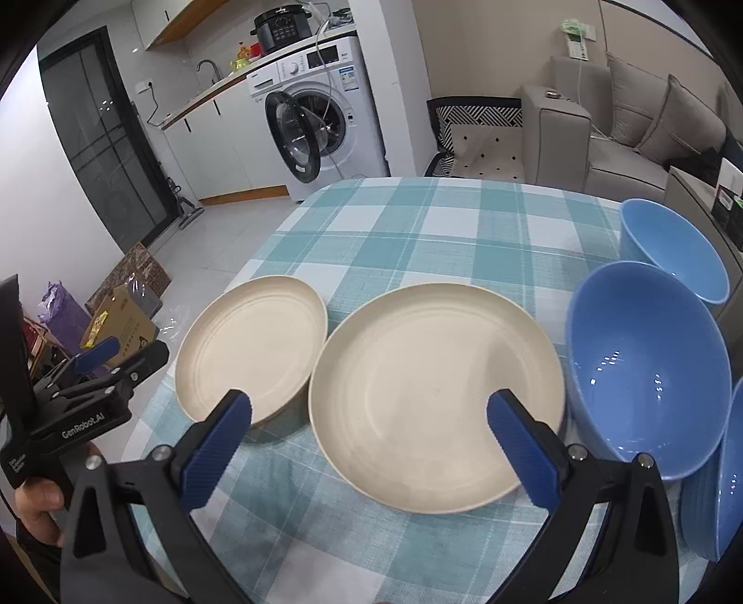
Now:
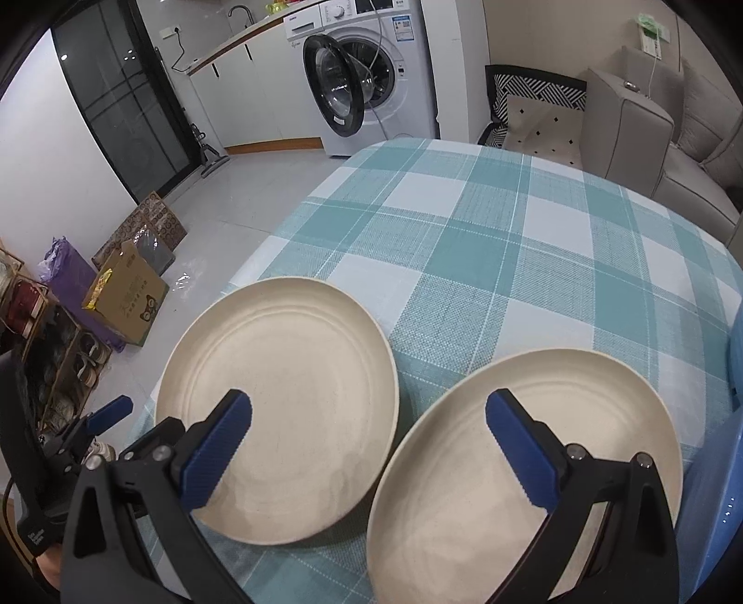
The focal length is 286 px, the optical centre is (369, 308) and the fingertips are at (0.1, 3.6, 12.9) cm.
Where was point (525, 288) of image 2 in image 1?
[417, 264]
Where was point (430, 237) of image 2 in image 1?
[356, 245]
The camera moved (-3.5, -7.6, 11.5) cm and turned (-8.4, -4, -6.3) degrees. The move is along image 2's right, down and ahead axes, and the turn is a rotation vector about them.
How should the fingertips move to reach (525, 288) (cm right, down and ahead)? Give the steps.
In image 1: (417, 264)
Lens distortion: too large to triangulate
Depth ~ 20.0 cm
Right of the camera ~ 12.3 cm
Down from the camera ~ -1.6 cm
From the fingertips = (right, down, depth) - fingertips = (12.3, -1.6, 20.0) - (0.1, 3.6, 12.9) = (12.2, -5.2, 7.1) cm
Would closing now pinch that exact spot? no
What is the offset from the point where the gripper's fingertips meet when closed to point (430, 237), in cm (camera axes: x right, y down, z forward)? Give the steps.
In image 1: (356, 245)
Lens distortion: too large to triangulate
Depth ~ 25.1 cm
Right of the camera ~ 5.6 cm
Down from the camera ~ -6.5 cm
From the fingertips = (right, down, depth) - fingertips = (5.6, -6.5, 25.1) - (0.1, 3.6, 12.9) = (5.5, -10.1, 12.2) cm
Would closing now pinch that exact spot? no
